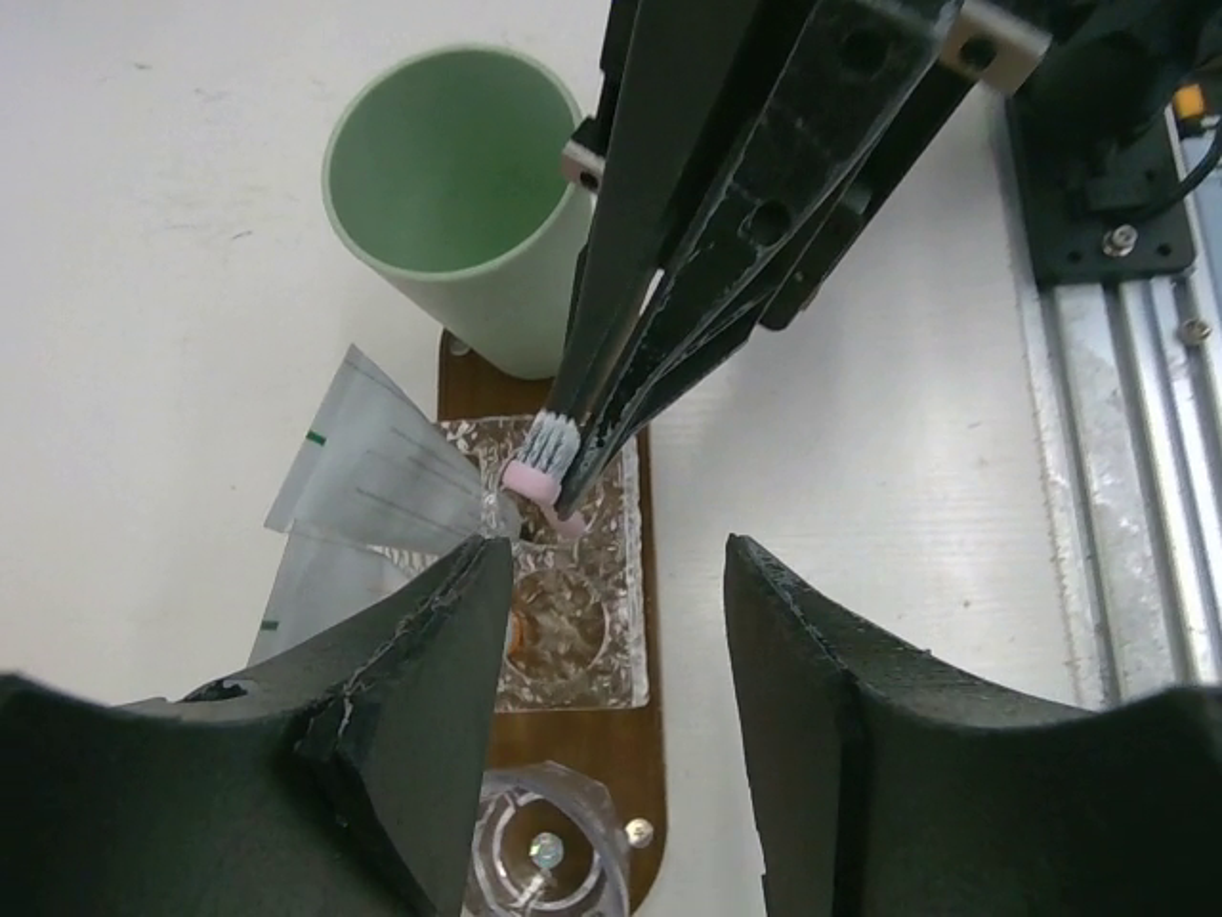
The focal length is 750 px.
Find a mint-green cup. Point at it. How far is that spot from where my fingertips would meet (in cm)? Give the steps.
Where the fingertips would meet: at (612, 557), depth ≈ 14.9 cm
Mint-green cup: at (459, 182), depth ≈ 29.4 cm
Ahead = object depth - fingertip depth = 29.4 - 14.9 = 14.5 cm
Right of the fingertips ≈ -6.0 cm
Down from the fingertips ≈ -13.0 cm
Total distance = sqrt(ahead^2 + right^2 + down^2) = sqrt(14.5^2 + (-6.0)^2 + (-13.0)^2) = 20.4 cm
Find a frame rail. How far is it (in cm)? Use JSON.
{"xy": [1127, 383], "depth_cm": 34.5}
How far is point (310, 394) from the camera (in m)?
0.397
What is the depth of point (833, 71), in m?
0.126
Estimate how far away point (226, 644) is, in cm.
37.2
